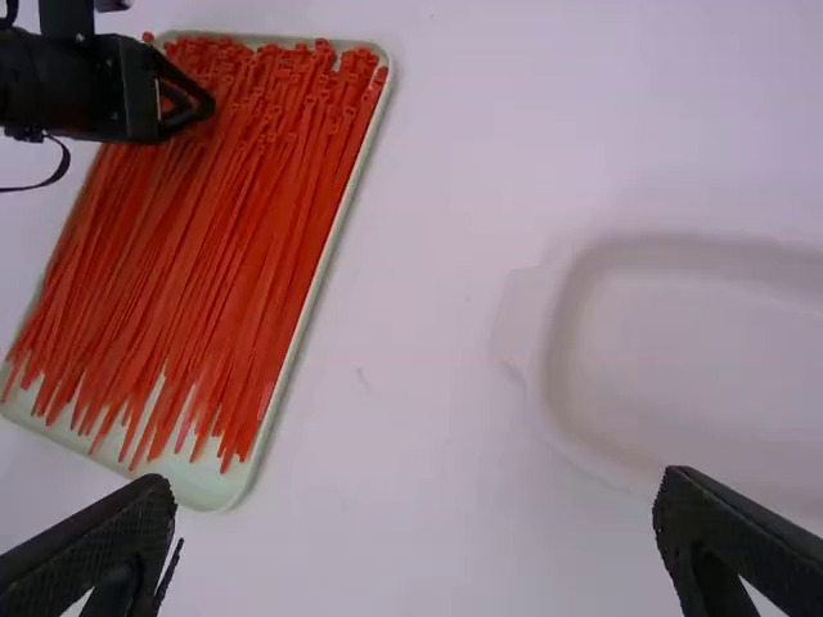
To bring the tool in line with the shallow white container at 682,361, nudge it right.
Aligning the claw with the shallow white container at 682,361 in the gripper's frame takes 0.154 meters to the right and 0.078 meters down.
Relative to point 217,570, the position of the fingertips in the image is higher.
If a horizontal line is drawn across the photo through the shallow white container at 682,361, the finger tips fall below it.
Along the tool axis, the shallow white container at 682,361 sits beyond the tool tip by 0.179 meters.
